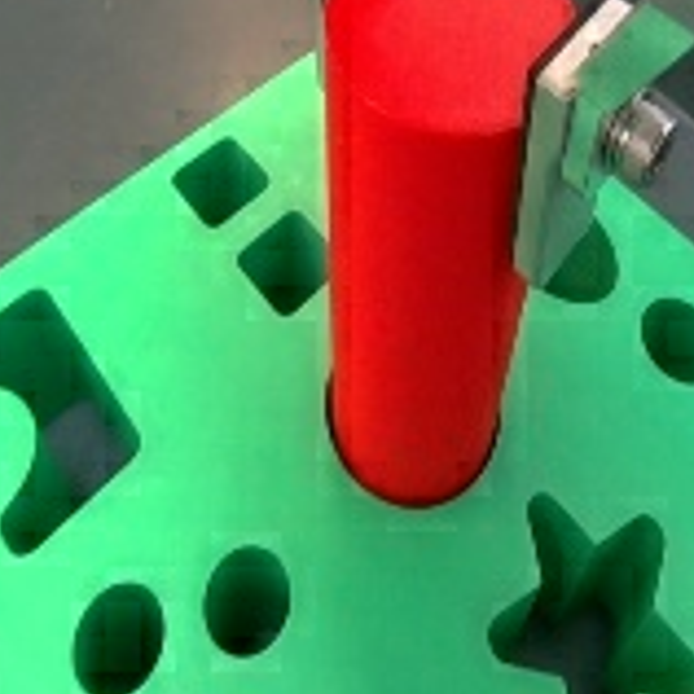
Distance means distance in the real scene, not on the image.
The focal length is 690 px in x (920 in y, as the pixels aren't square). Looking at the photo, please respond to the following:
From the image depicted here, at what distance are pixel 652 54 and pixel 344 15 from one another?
5.5cm

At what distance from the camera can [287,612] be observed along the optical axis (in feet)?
0.622

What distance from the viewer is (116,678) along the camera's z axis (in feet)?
0.674

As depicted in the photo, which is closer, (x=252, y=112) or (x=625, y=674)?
(x=625, y=674)

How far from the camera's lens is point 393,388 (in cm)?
15.7

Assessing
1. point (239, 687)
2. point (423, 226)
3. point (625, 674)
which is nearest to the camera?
point (423, 226)

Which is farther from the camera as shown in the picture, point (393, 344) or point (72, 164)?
point (72, 164)

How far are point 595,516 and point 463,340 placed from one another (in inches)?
2.82

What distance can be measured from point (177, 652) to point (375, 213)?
100mm

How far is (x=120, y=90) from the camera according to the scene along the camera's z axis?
0.345 m

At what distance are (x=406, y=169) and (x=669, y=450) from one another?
0.411 feet

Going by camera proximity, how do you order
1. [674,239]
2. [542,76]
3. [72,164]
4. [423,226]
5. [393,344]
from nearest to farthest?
[542,76] → [423,226] → [393,344] → [674,239] → [72,164]

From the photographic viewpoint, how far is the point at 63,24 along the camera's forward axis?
369mm

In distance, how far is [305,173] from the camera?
0.247 metres

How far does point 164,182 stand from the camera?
246 mm

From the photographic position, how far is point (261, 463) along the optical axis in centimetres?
19.8

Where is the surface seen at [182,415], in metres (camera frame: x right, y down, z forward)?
(-0.047, 0.014, 0.205)

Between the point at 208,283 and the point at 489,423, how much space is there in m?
0.100

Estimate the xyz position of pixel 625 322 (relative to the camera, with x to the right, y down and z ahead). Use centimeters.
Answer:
(9.2, -0.6, 21.8)

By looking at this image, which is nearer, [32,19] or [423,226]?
[423,226]

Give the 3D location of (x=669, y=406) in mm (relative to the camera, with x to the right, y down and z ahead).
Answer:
(99, 14, 203)

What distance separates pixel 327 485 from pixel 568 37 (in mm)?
117

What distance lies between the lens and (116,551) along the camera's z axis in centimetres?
18.7
